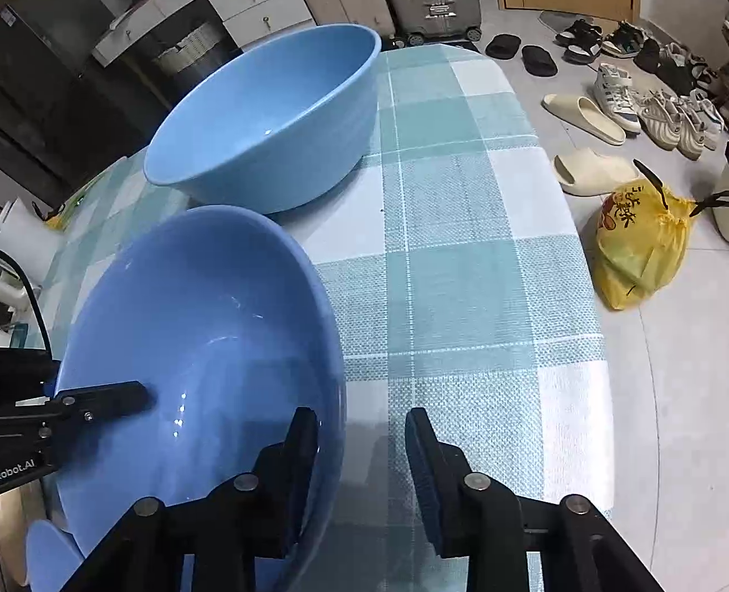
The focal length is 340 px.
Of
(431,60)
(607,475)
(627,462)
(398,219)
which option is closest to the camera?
(607,475)

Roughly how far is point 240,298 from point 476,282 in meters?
0.123

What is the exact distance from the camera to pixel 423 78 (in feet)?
0.907

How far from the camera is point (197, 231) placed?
0.142 metres

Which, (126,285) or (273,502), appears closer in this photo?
(273,502)

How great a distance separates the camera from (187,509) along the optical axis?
0.061 metres

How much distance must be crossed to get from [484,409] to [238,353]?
0.414 feet

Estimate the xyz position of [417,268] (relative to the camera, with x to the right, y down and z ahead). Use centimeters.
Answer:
(3.0, -1.6, 19.3)

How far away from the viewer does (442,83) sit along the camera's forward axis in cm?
26.5

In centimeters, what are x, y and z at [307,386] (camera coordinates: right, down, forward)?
(-2.5, 3.9, 14.3)

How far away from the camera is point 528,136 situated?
212 mm

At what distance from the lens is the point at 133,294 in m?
0.147

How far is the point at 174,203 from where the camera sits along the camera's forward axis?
0.309 metres

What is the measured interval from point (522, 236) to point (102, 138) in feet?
7.179

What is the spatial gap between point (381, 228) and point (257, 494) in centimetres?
17.4

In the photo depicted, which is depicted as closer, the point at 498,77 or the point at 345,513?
the point at 345,513

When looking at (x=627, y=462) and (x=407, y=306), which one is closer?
(x=407, y=306)

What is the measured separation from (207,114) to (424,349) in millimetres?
234

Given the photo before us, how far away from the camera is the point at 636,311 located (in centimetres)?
52.4

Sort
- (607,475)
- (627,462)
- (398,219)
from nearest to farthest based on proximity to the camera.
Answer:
(607,475) → (398,219) → (627,462)

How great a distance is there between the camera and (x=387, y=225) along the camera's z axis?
0.212 m

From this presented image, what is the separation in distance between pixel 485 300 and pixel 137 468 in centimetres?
21.2

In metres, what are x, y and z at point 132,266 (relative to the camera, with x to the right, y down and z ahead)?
(-0.117, -0.018, 0.144)
